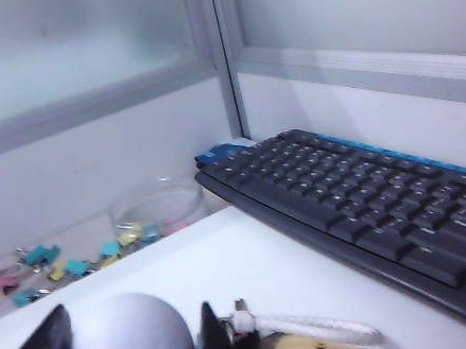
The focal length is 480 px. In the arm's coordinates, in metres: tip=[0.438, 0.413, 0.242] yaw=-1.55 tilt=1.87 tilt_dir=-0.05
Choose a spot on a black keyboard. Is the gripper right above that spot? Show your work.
Black keyboard: at (427, 225)
Where the gripper would land: (137, 310)
Error right in the image ≈ 0.147 m
Error up in the image ≈ 0.212 m
Image right, in the arm's axes = (cos(yaw), sin(yaw)) = (cos(-1.55), sin(-1.55)) = (0.021, -1.000)
Image up, in the arm's axes = (-sin(yaw), cos(yaw)) = (1.000, 0.021)
Move = error right · image right + error up · image up = 0.147 · (0.021, -1.000) + 0.212 · (1.000, 0.021) = (0.215, -0.143) m
Target = tip + move = (0.438, 0.413) + (0.215, -0.143) = (0.653, 0.270) m
Distance to move = √(0.215² + (-0.143)²) = 0.258 m
Lined up (within 0.02 m)? 0.258 ≥ 0.02, so no
